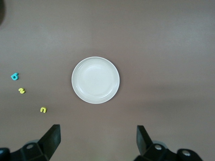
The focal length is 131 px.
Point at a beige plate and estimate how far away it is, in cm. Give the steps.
Location: (95, 79)
Edges: (71, 80), (119, 80)
Apparent size = 119 − 71 = 48 px
Real size ≈ 20.0 cm
Distance from the camera = focal length × real size / apparent size = 131 × 20.0 / 48 = 54.6 cm
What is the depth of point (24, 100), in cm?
58.4
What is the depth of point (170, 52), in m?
0.536
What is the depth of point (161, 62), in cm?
54.4
